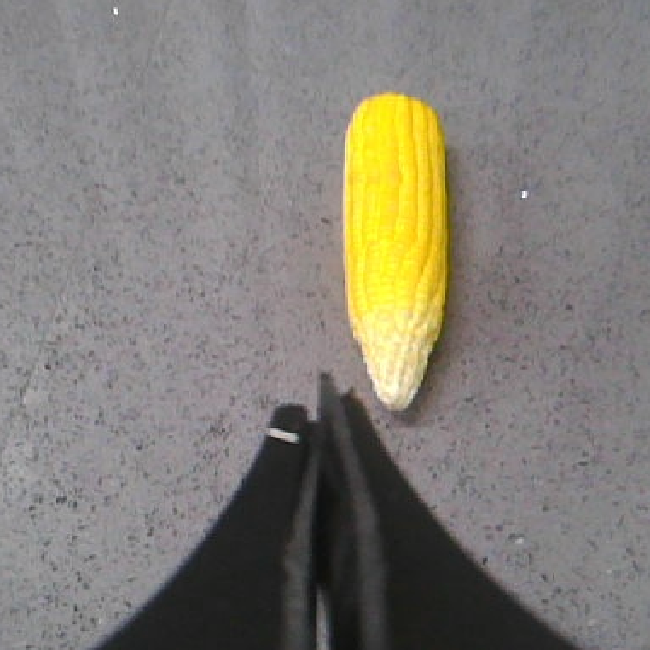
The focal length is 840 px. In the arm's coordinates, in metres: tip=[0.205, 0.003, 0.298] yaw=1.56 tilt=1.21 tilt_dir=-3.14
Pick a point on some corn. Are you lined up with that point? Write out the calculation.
Corn: pixel (393, 183)
Going straight down, the gripper lands: below the picture
Error right in the picture ≈ 0.028 m
Error up in the picture ≈ 0.236 m
Picture right, in the arm's axes = (cos(yaw), sin(yaw)) = (cos(1.56), sin(1.56)) = (0.011, 1.000)
Picture up, in the arm's axes = (-sin(yaw), cos(yaw)) = (-1.000, 0.011)
Move = error right × picture right + error up × picture up = 0.028 × (0.011, 1.000) + 0.236 × (-1.000, 0.011) = (-0.236, 0.031) m
New position = tip + move = (0.205, 0.003) + (-0.236, 0.031) = (-0.031, 0.034) m
Distance to move = √((-0.236)² + 0.031²) = 0.238 m
Lined up (within 0.02 m)? 0.238 ≥ 0.02, so no
